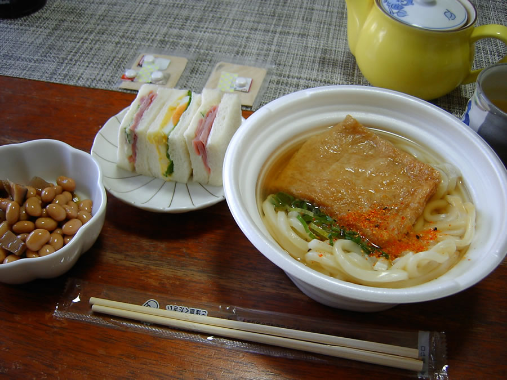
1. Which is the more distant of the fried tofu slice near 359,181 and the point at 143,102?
point at 143,102
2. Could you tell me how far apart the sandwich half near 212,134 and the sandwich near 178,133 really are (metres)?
0.025
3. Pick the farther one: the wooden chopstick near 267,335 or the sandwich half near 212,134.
sandwich half
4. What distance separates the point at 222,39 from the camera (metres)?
0.536
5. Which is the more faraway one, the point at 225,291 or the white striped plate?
white striped plate
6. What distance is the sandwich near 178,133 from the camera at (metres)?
0.389
